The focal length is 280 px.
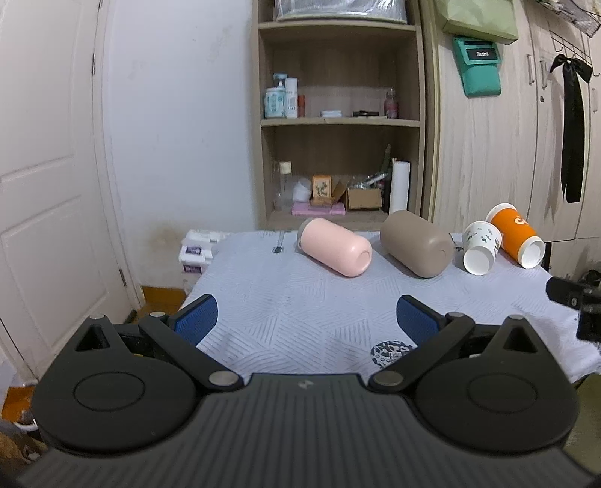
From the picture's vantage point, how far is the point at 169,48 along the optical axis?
3.034 feet

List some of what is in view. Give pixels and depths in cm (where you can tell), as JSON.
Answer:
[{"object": "pale blue-grey cloth", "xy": [300, 300], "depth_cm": 32.8}, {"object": "pink cup", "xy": [334, 247], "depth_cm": 37.2}, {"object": "wardrobe", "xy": [507, 150], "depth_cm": 64.0}, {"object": "taupe cup", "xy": [414, 243], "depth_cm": 35.5}, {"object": "orange paper cup", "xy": [515, 240], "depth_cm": 38.5}, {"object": "white door", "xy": [49, 187]}]

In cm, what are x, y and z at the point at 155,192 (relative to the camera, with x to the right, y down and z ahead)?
(-70.5, -17.9, 117.5)

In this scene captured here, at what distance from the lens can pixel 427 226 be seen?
364mm

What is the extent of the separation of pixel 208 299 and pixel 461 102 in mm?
773

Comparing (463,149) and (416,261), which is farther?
(463,149)

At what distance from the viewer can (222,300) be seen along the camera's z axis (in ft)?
1.071

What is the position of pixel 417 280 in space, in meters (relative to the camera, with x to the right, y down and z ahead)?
(0.156, 0.070, 0.363)

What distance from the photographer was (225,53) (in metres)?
0.943

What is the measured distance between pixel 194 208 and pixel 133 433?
1.258m

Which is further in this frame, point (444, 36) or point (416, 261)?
point (444, 36)

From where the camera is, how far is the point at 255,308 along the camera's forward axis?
0.311 m

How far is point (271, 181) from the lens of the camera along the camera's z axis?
0.887m

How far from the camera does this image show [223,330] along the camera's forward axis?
0.272 metres

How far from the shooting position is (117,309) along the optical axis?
1.151 m

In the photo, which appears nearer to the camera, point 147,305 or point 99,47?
point 99,47

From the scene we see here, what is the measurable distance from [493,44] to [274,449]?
87.4 centimetres

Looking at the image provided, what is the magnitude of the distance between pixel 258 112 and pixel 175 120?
56.6cm
